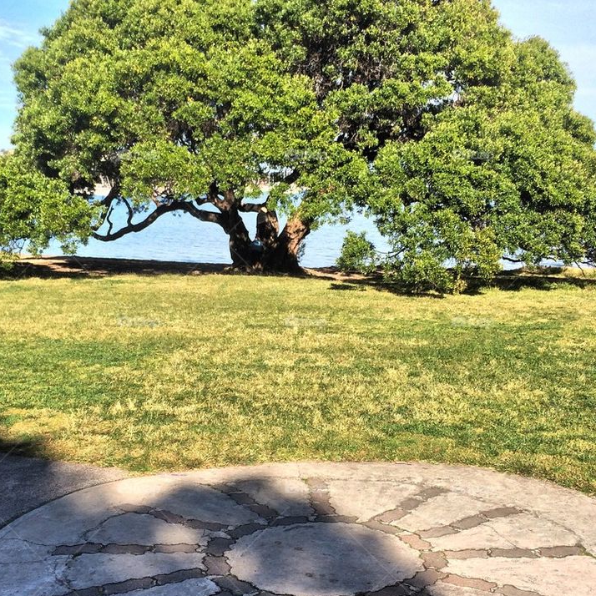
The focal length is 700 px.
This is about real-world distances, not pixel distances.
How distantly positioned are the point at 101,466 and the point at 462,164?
1479cm

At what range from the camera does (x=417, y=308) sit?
17.0 m

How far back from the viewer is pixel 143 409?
8.17 metres

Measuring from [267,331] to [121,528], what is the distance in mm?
8391

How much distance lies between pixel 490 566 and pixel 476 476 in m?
1.76

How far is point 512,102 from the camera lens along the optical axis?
23842 mm

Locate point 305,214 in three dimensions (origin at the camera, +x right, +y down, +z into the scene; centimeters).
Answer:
(21, -245, 2072)

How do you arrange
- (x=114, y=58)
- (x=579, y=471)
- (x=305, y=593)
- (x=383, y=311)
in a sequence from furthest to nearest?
(x=114, y=58) > (x=383, y=311) > (x=579, y=471) > (x=305, y=593)

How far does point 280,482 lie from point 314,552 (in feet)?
4.45

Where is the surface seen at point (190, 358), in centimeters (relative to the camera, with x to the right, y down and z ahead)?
(-168, 95, 1096)

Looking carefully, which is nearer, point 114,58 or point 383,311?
point 383,311

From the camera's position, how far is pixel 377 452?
6.84m

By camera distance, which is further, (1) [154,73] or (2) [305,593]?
(1) [154,73]

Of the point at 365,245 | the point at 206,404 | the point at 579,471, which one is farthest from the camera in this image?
the point at 365,245

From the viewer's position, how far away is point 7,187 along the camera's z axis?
22122 mm

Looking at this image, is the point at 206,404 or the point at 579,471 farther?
the point at 206,404

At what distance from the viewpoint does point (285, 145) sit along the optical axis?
813 inches

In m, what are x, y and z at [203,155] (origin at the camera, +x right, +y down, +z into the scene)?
(-2.82, -4.24, 20.91)

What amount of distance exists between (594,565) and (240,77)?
18.8 meters

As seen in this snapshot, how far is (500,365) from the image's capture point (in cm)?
1064

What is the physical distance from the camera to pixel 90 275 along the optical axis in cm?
2500

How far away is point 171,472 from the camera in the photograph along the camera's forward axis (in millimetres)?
6293

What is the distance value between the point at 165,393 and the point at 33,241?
49.2 ft
